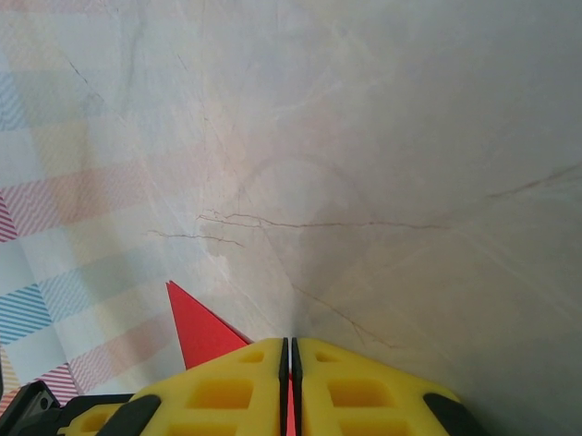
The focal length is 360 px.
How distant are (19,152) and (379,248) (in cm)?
34.6

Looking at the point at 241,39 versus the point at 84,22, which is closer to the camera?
the point at 241,39

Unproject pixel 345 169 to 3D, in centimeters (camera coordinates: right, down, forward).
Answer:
(1.0, -0.9, 6.5)

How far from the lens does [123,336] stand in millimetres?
241

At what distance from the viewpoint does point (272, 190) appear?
0.264ft

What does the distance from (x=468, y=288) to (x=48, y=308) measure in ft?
2.232

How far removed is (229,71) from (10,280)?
0.712 metres

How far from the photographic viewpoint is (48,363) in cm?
66.4

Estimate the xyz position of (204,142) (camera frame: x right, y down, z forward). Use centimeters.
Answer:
(-2.2, -2.0, 9.4)

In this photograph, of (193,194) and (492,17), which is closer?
(492,17)

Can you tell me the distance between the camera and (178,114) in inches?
3.88

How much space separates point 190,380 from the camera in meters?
0.068

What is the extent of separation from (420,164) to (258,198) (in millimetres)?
41

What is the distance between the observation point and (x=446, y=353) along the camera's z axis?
0.062 m

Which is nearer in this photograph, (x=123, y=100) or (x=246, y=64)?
(x=246, y=64)

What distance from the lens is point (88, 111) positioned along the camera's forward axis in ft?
0.490

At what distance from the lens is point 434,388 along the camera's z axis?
6.4cm

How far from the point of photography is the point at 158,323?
17.4 centimetres

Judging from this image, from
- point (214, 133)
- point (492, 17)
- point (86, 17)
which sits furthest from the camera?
point (86, 17)

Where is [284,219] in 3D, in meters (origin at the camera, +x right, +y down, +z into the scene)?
(-0.002, 0.000, 0.081)

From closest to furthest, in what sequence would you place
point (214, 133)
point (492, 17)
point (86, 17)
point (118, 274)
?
point (492, 17) < point (214, 133) < point (86, 17) < point (118, 274)

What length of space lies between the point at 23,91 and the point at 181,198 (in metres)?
0.186

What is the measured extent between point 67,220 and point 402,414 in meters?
0.260
